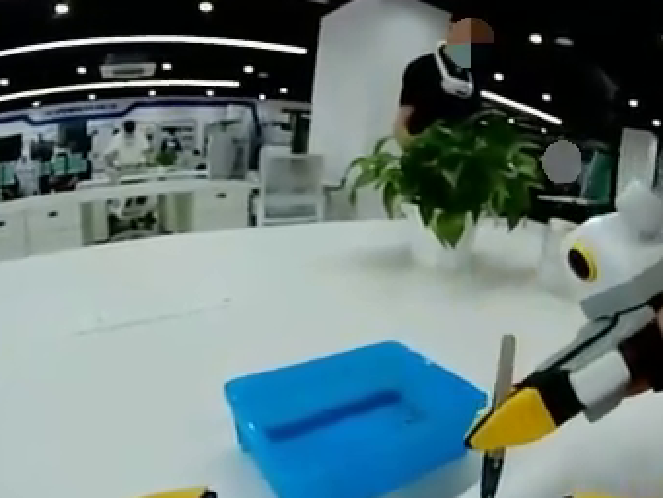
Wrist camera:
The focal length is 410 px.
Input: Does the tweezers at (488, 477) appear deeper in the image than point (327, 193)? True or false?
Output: false
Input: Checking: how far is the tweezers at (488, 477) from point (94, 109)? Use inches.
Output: ~236.6 inches
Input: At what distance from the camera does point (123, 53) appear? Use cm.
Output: ~462.4 centimetres
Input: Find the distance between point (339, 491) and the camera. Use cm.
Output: ~21.8 centimetres
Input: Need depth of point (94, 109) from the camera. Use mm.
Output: ~4713 millimetres
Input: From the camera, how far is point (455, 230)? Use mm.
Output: ~750 millimetres
